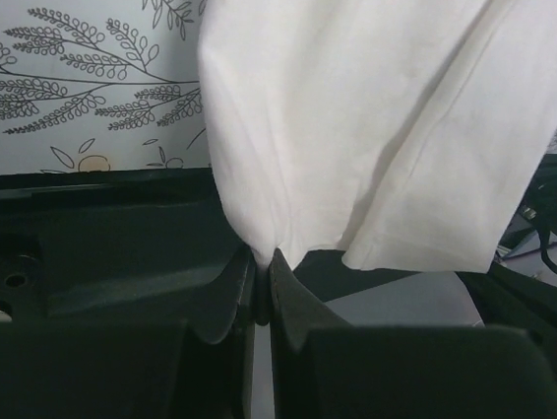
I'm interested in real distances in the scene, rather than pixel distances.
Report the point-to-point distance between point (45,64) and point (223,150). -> It comes to 5.5 centimetres.
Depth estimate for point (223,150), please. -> Close to 12.3 centimetres.
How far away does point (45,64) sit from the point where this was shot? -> Its depth is about 10.3 centimetres.
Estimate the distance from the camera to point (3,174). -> 11.8 centimetres or so.
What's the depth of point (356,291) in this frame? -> Its depth is about 33.7 centimetres.
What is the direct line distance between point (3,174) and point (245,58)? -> 8.5 centimetres or so.
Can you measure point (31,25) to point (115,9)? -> About 2.2 centimetres.
